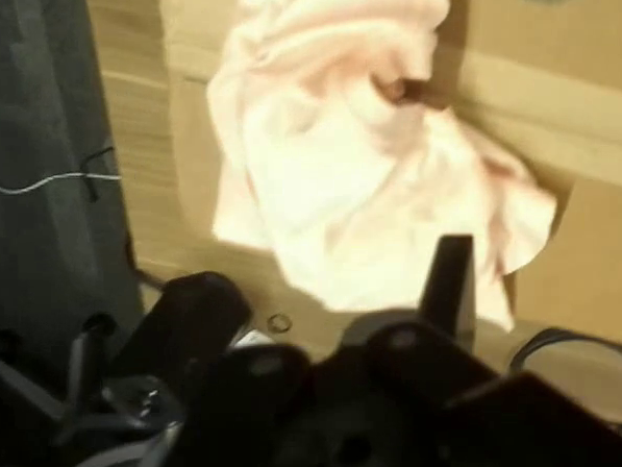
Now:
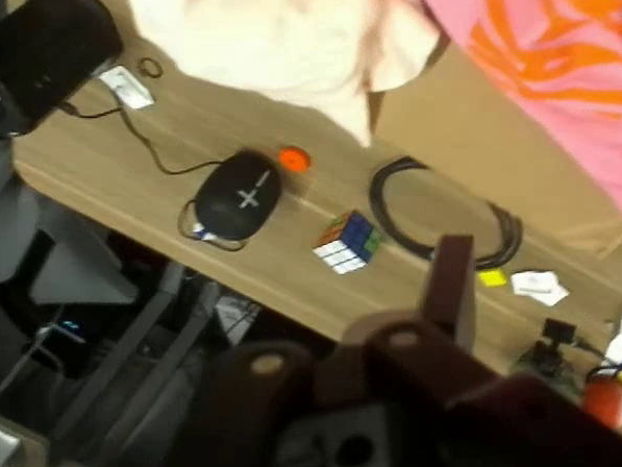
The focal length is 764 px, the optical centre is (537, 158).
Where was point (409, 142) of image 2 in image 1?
[549, 313]
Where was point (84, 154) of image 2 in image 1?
hidden
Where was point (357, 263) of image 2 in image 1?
hidden
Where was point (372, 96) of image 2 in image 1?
[506, 279]
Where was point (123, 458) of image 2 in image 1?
out of view
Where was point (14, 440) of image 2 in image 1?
out of view
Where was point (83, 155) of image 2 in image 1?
hidden
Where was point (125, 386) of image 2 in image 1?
out of view
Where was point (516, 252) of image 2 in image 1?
out of view
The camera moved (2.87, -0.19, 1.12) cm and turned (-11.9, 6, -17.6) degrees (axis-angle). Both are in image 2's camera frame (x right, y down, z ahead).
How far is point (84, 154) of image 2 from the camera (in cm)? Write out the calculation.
Match in image 1: hidden, so can't triangulate
Depth ≈ 117.3 cm
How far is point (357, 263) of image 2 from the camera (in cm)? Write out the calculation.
Match in image 1: hidden, so can't triangulate
Depth ≈ 108.6 cm
